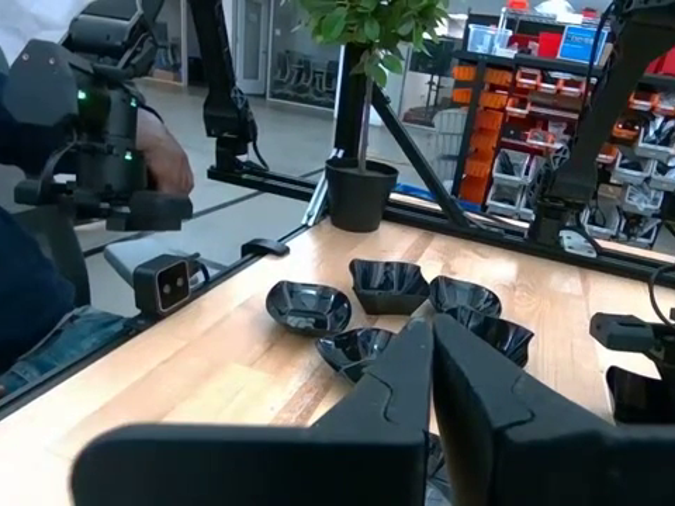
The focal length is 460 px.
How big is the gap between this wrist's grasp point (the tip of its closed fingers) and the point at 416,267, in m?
0.435

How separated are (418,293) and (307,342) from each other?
5.63 inches

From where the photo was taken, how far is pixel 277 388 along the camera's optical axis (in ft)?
1.238

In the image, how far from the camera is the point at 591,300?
1.955ft

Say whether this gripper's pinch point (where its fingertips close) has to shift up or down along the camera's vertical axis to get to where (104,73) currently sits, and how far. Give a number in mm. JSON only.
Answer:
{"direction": "up", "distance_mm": 176}

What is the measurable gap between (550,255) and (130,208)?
2.010 feet

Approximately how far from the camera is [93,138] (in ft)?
1.388

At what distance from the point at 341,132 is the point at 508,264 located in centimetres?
35.4

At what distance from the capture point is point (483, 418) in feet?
0.206

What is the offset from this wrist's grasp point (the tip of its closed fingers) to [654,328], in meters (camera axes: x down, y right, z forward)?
(0.042, 0.235, 0.235)

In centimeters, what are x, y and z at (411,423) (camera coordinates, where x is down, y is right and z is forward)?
(2.2, 1.0, 5.8)

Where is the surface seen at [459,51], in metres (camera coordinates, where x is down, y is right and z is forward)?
(-1.318, 0.797, 2.908)

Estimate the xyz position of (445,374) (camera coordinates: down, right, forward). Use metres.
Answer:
(0.023, 0.020, 0.083)

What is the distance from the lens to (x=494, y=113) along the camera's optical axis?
2809 mm

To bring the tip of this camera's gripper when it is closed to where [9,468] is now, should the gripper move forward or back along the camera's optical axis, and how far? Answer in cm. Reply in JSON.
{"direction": "forward", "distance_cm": 18.5}

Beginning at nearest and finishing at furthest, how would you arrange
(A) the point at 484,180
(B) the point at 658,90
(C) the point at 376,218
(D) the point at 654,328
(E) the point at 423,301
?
(D) the point at 654,328
(E) the point at 423,301
(C) the point at 376,218
(B) the point at 658,90
(A) the point at 484,180

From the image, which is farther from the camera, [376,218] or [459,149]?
[459,149]

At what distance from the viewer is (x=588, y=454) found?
3.6 centimetres

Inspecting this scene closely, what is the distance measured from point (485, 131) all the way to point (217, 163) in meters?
2.343

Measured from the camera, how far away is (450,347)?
82 mm

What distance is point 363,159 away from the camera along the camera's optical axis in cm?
76.2

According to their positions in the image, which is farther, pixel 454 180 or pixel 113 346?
pixel 454 180

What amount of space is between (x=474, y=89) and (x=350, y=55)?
8.033ft

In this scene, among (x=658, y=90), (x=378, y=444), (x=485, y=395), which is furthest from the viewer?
(x=658, y=90)

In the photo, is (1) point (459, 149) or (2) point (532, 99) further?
(1) point (459, 149)

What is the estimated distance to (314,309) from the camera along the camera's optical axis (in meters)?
0.469

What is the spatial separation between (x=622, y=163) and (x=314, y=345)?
2.323 meters
